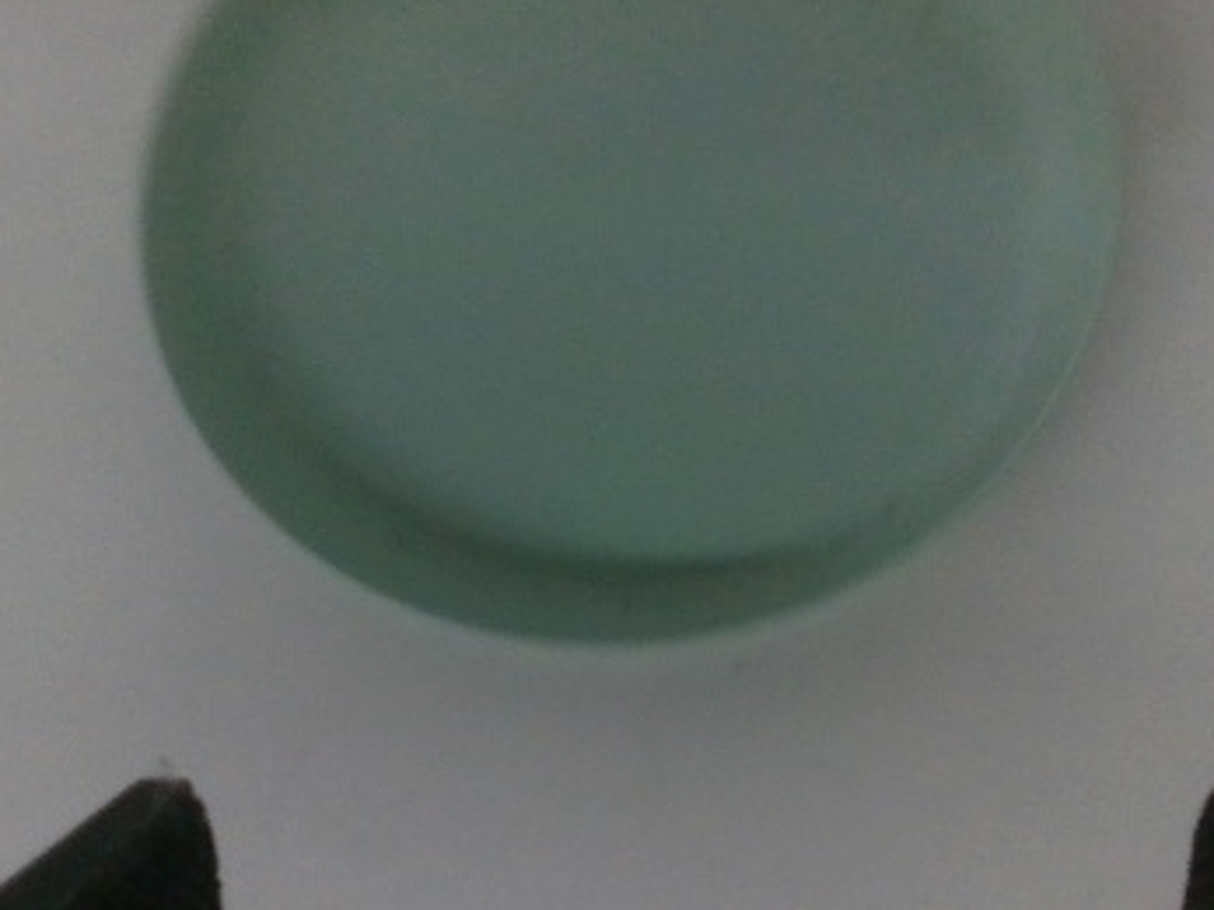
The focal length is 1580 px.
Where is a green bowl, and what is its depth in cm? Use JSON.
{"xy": [631, 190], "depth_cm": 32.6}
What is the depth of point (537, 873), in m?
0.293
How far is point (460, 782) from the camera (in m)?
0.298
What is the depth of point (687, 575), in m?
0.298
